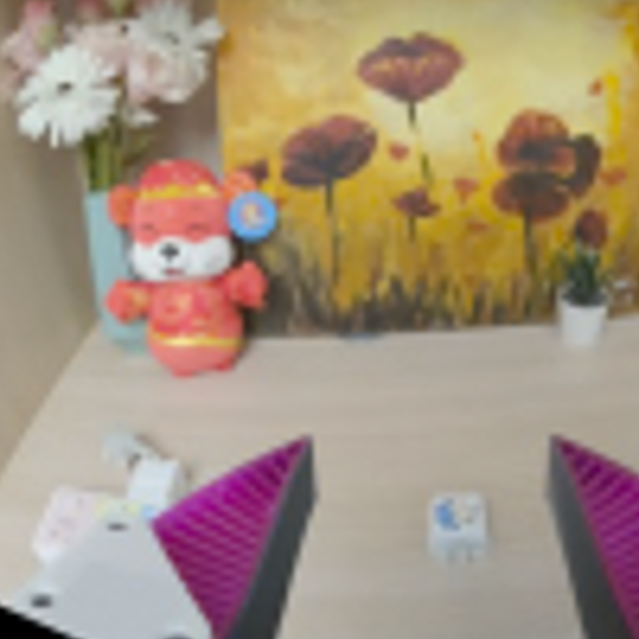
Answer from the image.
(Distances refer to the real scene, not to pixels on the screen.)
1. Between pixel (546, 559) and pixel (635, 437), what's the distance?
Approx. 16.2 cm
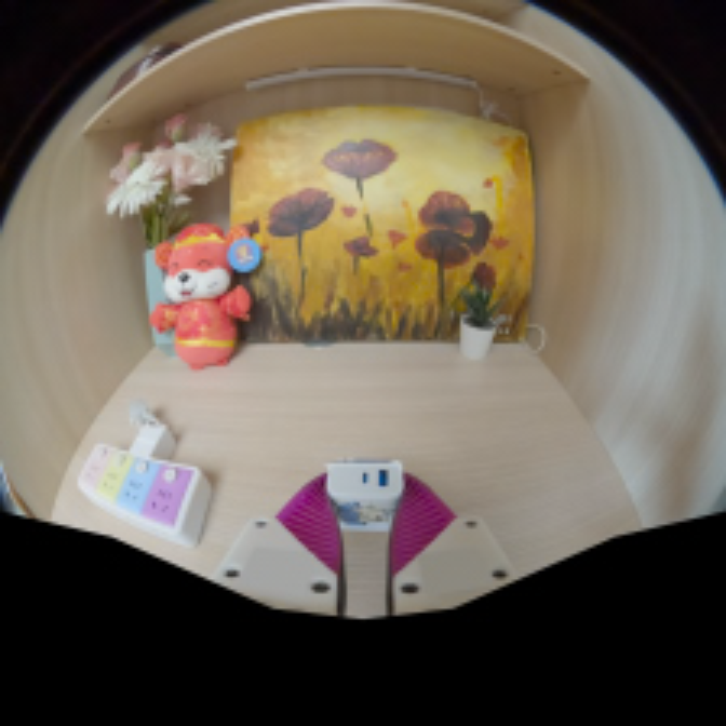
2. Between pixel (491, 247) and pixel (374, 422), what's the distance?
Approx. 32.9 cm
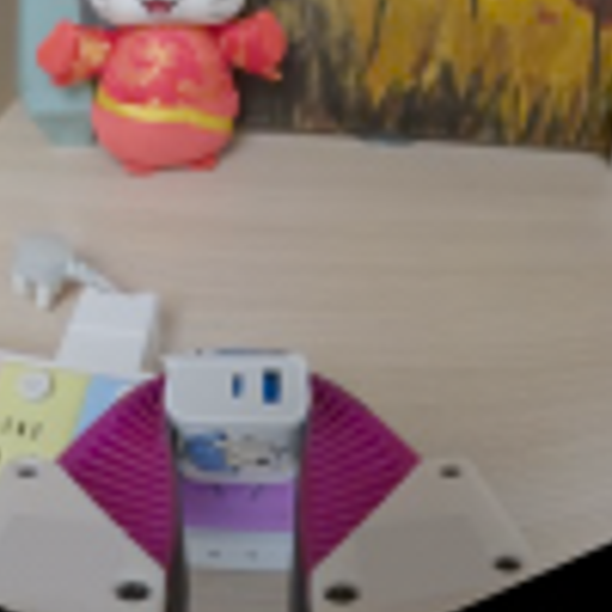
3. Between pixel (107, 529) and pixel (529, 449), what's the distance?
Approx. 21.5 cm
